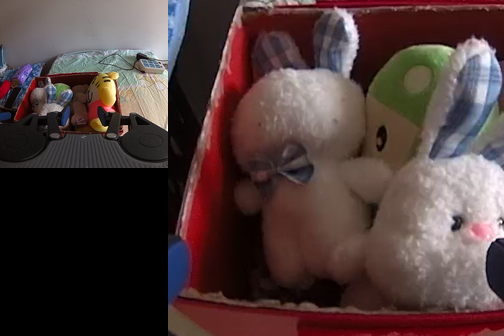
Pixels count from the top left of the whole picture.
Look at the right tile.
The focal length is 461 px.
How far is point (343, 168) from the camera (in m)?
0.233
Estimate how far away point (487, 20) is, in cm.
27.3
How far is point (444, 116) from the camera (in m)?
0.177
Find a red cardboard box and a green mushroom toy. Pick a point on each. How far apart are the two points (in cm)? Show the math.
Red cardboard box: at (211, 151), depth ≈ 22.5 cm
Green mushroom toy: at (409, 96), depth ≈ 22.7 cm
Gap in the image plane ≈ 10.3 cm
Depth gap = 22.7 - 22.5 = 0.2 cm
Distance = √(gap in the image plane² + depth gap²) = √(10.3² + 0.2²) = 10.3 cm
